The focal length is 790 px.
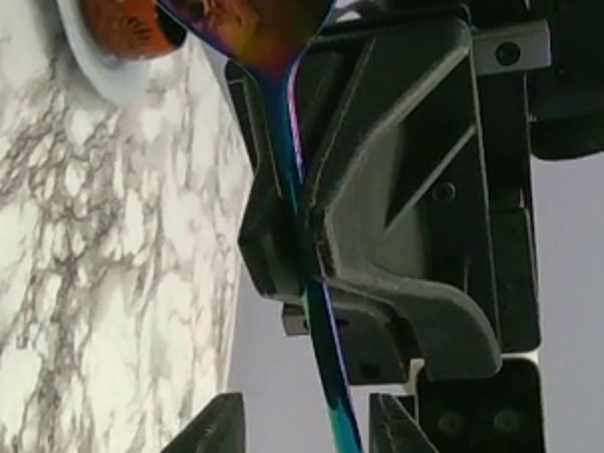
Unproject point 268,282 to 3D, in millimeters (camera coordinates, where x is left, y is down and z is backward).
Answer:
(6, 10, -134)

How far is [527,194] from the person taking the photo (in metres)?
0.213

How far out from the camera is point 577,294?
801mm

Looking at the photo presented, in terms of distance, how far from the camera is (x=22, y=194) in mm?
511

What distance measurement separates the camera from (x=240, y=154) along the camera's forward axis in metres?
0.961

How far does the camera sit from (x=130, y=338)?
2.103 ft

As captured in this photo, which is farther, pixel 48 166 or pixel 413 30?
pixel 48 166

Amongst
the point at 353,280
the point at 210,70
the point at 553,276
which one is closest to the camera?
the point at 353,280

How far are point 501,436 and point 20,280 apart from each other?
35.0 cm

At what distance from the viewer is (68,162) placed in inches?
22.43

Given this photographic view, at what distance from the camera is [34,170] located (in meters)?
0.526

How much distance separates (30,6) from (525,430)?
0.439 meters

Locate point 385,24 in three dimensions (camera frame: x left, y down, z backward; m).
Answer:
(-0.020, -0.047, -0.190)

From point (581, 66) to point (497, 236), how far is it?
79 mm

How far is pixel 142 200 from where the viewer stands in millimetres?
684

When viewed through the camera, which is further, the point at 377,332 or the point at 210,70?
the point at 210,70

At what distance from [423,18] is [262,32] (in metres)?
0.071

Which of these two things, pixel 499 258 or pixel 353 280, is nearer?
pixel 353 280

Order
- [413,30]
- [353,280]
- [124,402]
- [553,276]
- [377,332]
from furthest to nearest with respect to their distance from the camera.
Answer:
[553,276], [124,402], [377,332], [413,30], [353,280]

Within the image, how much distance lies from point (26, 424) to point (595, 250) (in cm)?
59.8

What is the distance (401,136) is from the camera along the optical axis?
178 mm

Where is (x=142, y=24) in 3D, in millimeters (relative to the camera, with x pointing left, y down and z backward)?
(112, -141, -575)

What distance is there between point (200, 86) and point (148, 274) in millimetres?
247
